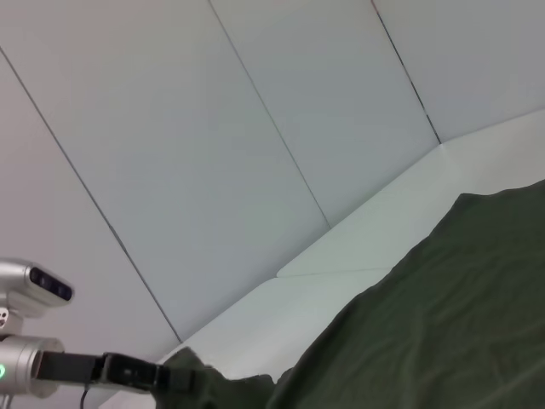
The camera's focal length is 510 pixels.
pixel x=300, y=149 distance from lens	1070 mm
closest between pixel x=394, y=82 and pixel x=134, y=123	pixel x=134, y=123
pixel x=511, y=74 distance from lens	1025 mm
